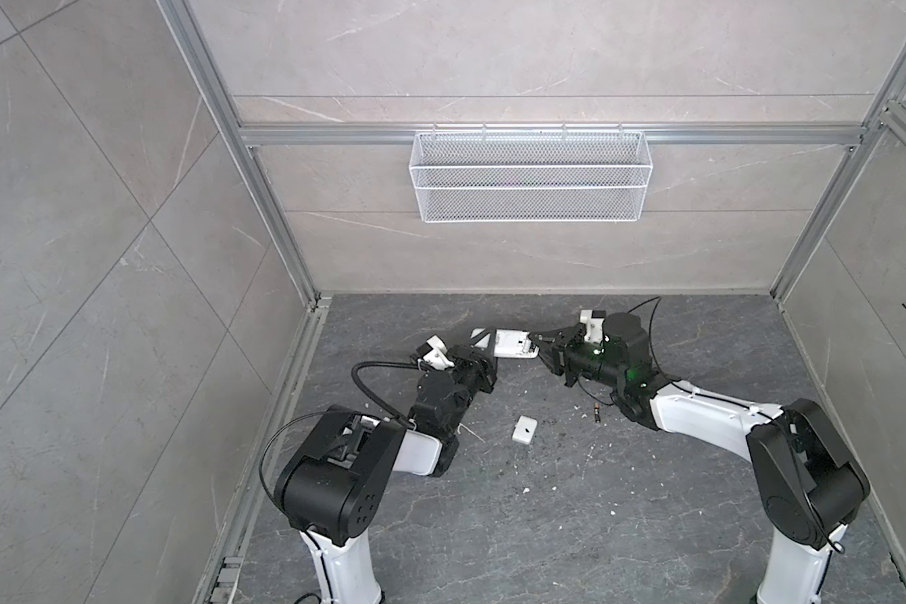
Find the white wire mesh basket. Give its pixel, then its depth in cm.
(459, 186), 101.4 cm
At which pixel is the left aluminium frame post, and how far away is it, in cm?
(199, 51), 80.9 cm
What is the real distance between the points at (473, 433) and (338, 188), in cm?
58.5
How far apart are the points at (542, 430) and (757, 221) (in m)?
0.676
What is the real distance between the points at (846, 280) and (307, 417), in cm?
106.4
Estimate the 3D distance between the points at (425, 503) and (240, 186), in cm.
72.3
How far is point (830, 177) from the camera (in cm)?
102.5
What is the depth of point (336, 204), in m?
1.070
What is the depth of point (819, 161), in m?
1.003
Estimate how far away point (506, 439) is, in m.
0.977
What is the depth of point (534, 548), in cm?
84.8
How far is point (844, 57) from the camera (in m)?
0.848
